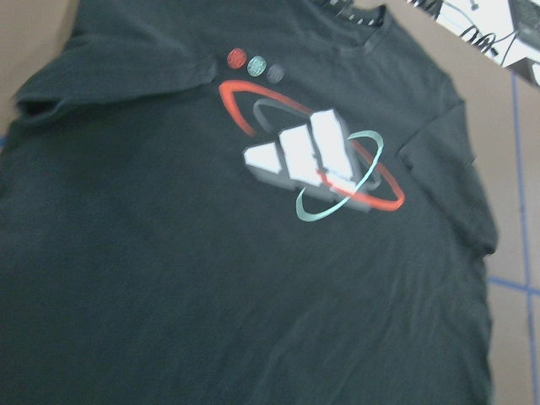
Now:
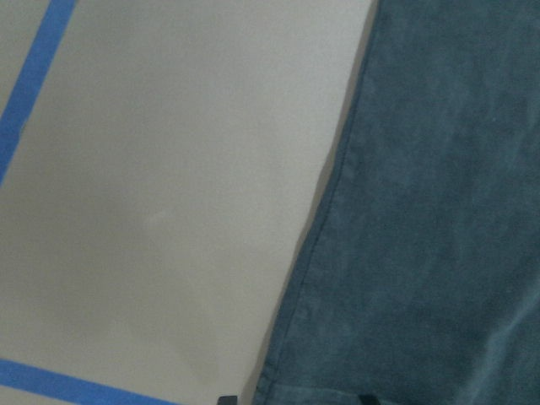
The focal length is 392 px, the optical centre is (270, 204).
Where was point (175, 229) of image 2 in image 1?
out of view
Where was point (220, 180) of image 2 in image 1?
out of view
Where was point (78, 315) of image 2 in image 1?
out of view
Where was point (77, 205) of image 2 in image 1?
out of view
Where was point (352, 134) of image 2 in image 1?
out of view
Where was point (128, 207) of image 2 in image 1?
out of view
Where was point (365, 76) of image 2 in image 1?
out of view
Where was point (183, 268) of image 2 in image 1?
out of view
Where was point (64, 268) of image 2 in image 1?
out of view
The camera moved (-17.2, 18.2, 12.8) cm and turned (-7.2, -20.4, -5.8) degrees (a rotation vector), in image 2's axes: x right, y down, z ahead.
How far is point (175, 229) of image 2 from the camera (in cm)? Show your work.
In image 1: out of view, so can't triangulate
Depth by eye ≈ 17.0 cm
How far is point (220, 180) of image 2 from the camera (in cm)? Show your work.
In image 1: out of view, so can't triangulate
Depth by eye ≈ 17.5 cm
